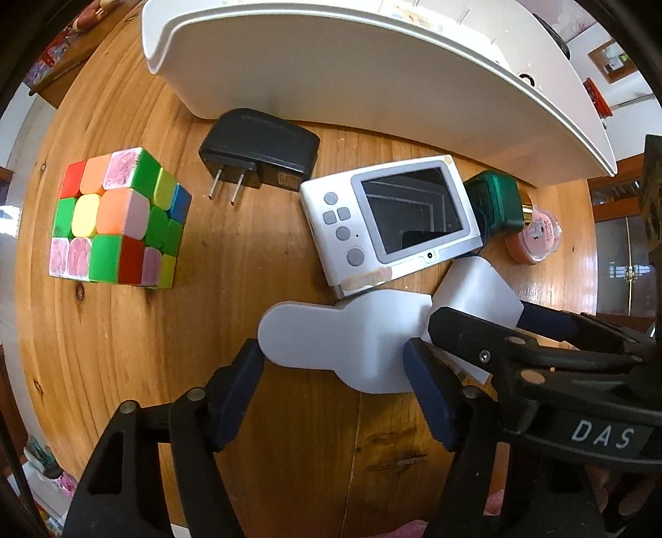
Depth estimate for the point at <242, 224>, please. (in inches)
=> 5.0
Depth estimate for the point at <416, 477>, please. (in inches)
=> 5.6
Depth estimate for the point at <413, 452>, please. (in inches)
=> 5.5
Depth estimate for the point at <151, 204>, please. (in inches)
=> 3.3
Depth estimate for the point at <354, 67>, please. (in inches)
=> 3.0
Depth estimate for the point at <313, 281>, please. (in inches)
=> 5.2
